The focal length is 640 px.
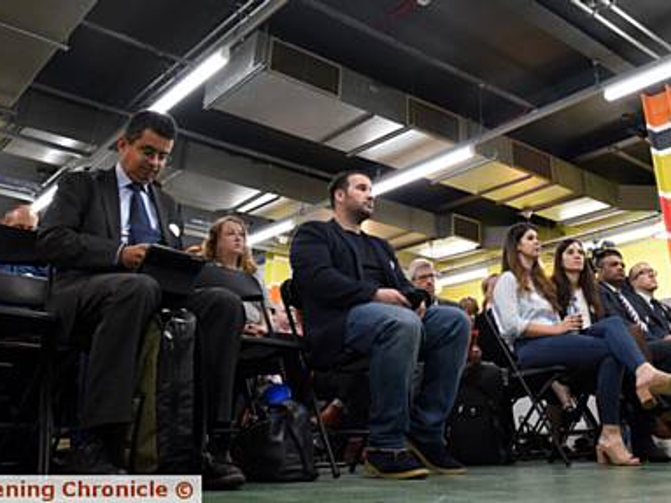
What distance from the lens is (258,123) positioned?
7.13 meters

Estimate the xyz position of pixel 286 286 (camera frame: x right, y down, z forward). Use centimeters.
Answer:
(-18, 13, 247)

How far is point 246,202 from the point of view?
8894 mm

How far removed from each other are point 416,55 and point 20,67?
345 cm

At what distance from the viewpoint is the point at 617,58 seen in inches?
230

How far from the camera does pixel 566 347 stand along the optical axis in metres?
2.68

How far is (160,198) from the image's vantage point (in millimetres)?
2222

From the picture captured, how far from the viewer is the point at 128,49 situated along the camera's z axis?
6.41m

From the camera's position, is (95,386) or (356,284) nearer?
(95,386)

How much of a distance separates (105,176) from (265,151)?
6.37 meters

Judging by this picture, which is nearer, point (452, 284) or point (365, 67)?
point (365, 67)

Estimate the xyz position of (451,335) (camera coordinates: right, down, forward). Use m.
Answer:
(0.41, 0.30, 2.26)

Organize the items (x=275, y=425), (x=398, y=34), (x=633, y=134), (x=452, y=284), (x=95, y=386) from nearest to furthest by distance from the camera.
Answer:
(x=95, y=386) < (x=275, y=425) < (x=398, y=34) < (x=633, y=134) < (x=452, y=284)

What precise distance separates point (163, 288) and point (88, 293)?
19 centimetres

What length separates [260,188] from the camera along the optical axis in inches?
333

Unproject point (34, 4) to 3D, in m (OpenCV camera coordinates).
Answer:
(-2.15, -1.77, 4.85)

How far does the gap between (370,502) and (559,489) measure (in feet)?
1.74

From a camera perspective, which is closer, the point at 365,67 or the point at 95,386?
the point at 95,386

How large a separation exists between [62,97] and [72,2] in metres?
2.56

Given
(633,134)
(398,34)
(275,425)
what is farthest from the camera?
(633,134)

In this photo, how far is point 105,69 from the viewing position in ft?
22.1

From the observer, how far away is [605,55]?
576cm

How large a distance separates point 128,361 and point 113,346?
53 millimetres
